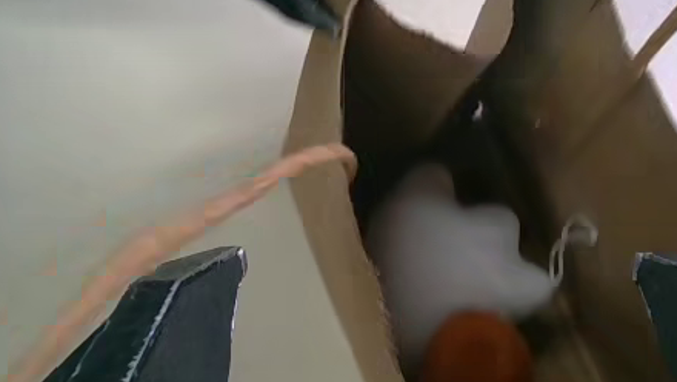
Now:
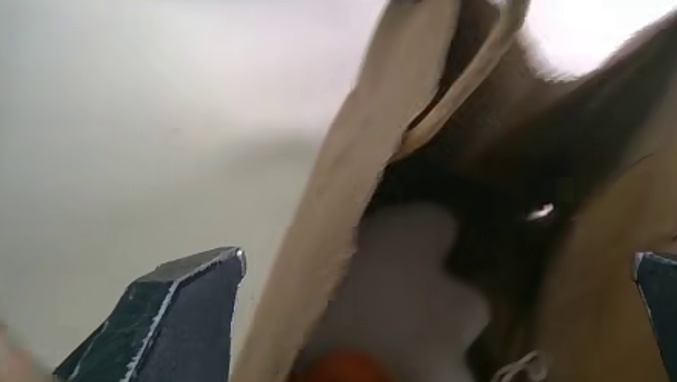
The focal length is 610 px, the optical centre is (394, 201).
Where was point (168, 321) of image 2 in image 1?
on the gripper
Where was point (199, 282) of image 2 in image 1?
on the gripper
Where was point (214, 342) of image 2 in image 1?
on the gripper
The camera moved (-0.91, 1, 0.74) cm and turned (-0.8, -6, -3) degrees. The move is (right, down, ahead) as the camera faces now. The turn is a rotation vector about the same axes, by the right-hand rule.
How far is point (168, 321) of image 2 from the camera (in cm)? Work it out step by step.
Same point in image 1: it moves with the camera, so can't triangulate
Depth by eye: about 6.8 cm
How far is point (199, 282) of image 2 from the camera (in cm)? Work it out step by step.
Same point in image 1: it moves with the camera, so can't triangulate
Depth by eye: about 7.9 cm
